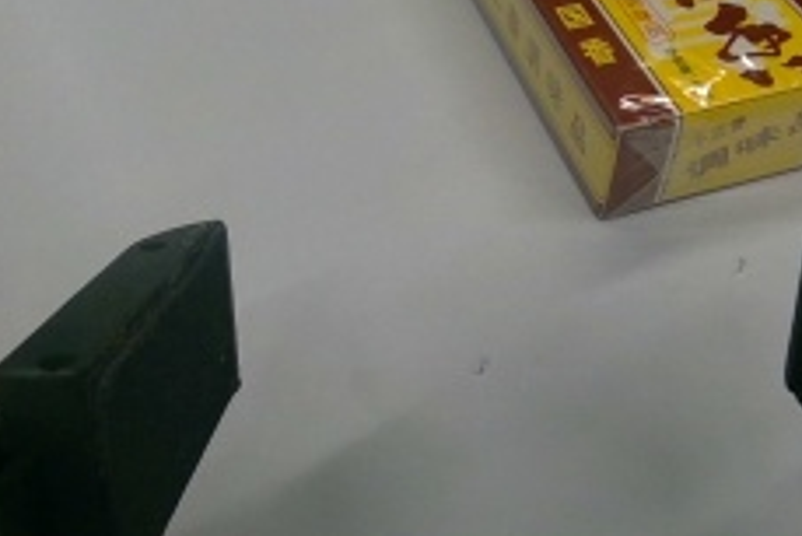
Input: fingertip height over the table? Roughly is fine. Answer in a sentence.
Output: The drop is 19 millimeters.
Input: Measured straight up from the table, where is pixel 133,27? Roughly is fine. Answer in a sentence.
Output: It's 0 millimeters up.
